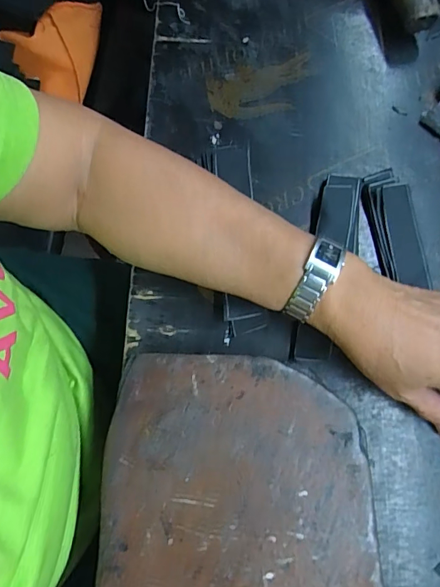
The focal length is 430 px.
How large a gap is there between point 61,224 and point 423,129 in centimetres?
31.3

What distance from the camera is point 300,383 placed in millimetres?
302

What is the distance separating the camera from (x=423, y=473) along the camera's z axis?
1.017 ft

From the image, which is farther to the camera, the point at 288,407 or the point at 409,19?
the point at 409,19

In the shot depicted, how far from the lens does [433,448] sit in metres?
0.312

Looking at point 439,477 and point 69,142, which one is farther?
point 439,477

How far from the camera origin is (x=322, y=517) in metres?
0.287

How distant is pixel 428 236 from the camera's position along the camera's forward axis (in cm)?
33.6

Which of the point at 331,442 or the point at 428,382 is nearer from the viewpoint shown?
the point at 428,382

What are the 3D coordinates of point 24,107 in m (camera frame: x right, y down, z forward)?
(-0.113, -0.109, 0.244)

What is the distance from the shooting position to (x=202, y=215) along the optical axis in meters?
0.276

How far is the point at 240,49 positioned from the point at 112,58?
121.2 cm

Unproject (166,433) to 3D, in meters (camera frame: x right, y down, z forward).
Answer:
(-0.035, 0.091, 0.297)

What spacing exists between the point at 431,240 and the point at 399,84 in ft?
0.502

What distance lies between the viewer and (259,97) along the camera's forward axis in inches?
14.34

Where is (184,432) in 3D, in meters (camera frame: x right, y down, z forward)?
(-0.023, 0.090, 0.297)

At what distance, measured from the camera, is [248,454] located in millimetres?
294

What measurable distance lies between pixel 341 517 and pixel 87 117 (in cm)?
31.4

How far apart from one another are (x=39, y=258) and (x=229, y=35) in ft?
0.950

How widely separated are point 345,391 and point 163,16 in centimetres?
36.9

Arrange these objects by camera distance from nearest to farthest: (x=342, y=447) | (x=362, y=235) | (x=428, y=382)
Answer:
1. (x=428, y=382)
2. (x=342, y=447)
3. (x=362, y=235)

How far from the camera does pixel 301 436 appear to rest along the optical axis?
11.66 inches

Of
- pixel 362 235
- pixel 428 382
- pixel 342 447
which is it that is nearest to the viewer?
pixel 428 382
